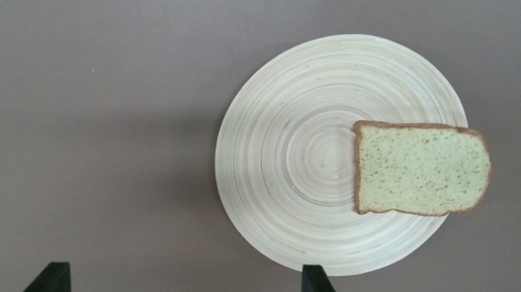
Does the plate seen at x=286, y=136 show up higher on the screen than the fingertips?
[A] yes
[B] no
[A] yes
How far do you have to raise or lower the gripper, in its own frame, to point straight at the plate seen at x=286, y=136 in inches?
Up: 0.7 in.
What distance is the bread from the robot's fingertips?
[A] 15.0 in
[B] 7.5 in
[A] 15.0 in
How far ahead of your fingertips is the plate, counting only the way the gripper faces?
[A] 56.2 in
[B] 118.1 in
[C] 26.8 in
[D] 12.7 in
[D] 12.7 in
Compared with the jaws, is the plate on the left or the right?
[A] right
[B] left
[A] right
